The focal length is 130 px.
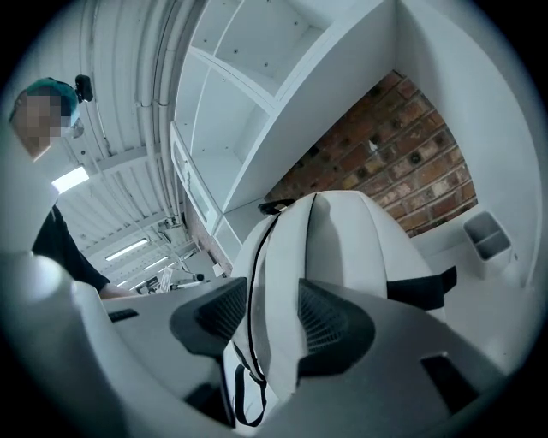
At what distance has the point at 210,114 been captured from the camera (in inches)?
15.05

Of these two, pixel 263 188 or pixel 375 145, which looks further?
pixel 263 188

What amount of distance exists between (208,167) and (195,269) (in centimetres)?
243.7

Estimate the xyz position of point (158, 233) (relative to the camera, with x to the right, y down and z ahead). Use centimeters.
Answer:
(-315.6, 50.5, 294.3)

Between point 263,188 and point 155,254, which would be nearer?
point 263,188

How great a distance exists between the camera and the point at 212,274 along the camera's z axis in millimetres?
2353

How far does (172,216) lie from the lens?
99.81 inches

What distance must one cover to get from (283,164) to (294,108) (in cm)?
22.4

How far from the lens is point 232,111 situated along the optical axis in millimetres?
429

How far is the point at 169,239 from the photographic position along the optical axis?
3341mm

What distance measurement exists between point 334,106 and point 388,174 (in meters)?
0.272

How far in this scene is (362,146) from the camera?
0.339 meters

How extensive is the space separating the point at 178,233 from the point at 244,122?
13.507 feet

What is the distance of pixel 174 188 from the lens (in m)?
1.867

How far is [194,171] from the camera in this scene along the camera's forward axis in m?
0.500

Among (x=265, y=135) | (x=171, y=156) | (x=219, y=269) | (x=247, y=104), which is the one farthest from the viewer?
(x=219, y=269)

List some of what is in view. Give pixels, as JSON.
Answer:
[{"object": "backpack", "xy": [360, 230]}, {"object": "grey container", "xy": [485, 236]}, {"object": "brick wall", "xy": [386, 145]}]

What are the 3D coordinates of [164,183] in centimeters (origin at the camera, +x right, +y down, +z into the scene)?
(-170.1, -51.8, 169.3)
